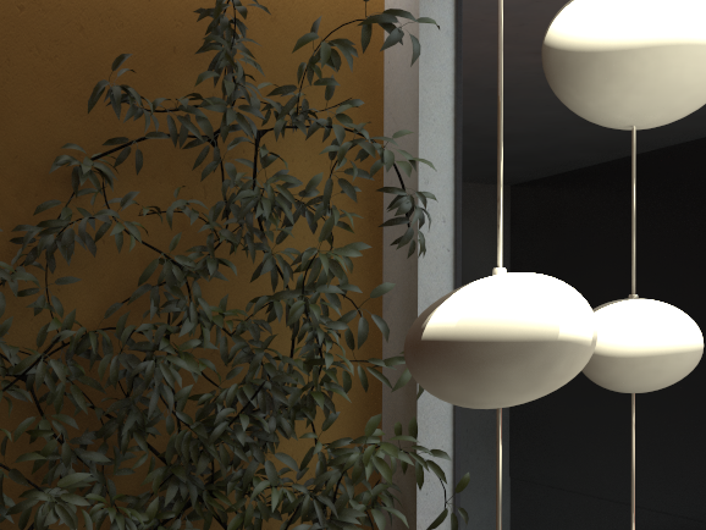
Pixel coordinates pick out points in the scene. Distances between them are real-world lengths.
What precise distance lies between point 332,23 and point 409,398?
45.7 inches

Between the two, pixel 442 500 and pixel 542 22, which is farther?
pixel 542 22

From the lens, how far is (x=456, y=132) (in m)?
3.18

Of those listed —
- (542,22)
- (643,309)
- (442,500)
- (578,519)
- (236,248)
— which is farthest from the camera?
(578,519)

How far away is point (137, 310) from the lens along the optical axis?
306 centimetres

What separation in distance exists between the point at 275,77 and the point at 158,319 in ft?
2.62

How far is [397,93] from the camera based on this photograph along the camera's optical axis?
330 centimetres

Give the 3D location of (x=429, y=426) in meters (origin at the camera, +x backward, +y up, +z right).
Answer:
(-3.10, -0.47, 0.22)

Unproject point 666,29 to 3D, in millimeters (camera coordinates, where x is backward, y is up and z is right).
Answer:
(-639, 138, 184)

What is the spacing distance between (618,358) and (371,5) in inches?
113

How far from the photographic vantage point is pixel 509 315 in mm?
452

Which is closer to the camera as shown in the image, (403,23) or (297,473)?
(297,473)

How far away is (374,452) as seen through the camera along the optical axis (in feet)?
9.77

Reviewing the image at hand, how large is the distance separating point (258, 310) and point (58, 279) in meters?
0.53

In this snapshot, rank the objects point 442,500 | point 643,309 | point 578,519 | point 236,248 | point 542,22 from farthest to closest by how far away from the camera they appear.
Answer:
1. point 578,519
2. point 542,22
3. point 442,500
4. point 236,248
5. point 643,309

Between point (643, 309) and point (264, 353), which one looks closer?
point (643, 309)

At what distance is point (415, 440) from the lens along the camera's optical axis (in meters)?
2.83

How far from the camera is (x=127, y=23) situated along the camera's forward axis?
3100 millimetres

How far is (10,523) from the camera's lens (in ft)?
9.49

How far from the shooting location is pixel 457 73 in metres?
3.20

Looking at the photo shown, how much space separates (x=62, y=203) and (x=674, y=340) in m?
2.56

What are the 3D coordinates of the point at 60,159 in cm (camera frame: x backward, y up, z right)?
(-287, 27, -76)

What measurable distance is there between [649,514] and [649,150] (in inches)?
95.7
